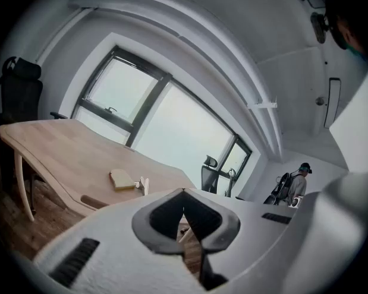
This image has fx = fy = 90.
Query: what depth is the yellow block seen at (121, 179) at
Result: about 0.366 m
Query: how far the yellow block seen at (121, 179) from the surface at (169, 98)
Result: about 1.183 m
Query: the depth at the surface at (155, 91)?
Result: about 1.001 m
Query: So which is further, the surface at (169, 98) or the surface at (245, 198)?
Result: the surface at (245, 198)
